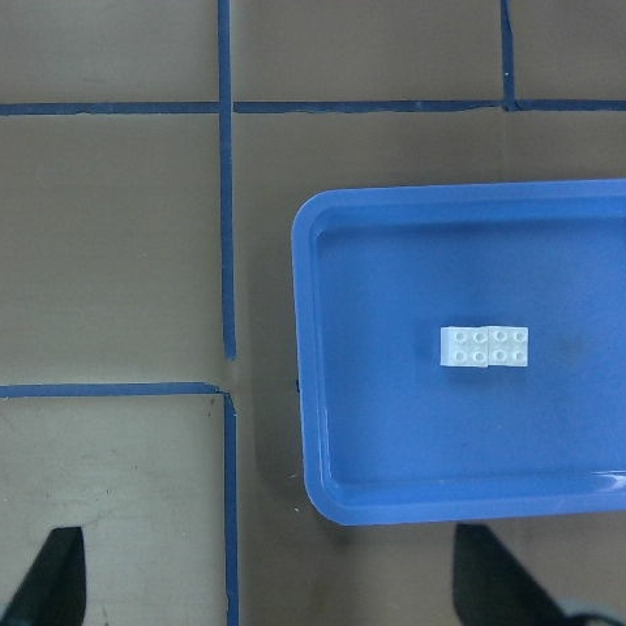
Q: Should the TCP slide left or right to align with the tray near 414,440?
A: left B: right
A: B: right
Q: So how far away from us is the tray near 414,440 in this picture?
A: 504 millimetres B: 312 millimetres
A: A: 504 millimetres
